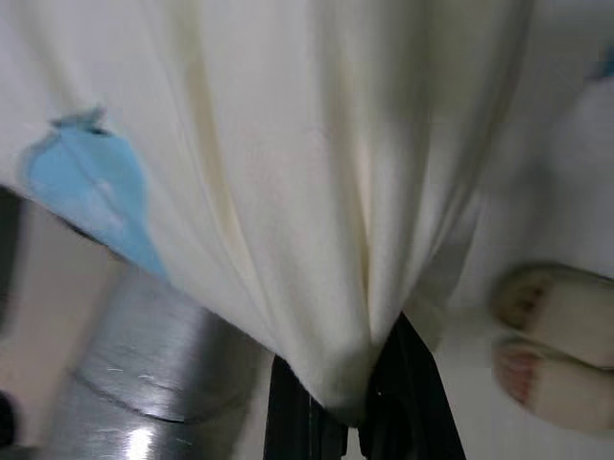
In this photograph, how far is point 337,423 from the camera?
0.224 ft

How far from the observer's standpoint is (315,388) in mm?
68

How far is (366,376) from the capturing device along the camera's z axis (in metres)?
0.069

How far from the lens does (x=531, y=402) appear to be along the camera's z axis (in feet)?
1.758

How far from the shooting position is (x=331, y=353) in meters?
0.067

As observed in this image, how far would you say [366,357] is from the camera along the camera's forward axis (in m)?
0.068

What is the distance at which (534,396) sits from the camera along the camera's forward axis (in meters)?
0.528

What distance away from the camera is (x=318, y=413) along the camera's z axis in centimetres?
6.7

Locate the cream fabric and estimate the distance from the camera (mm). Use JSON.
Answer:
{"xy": [336, 288], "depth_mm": 65}
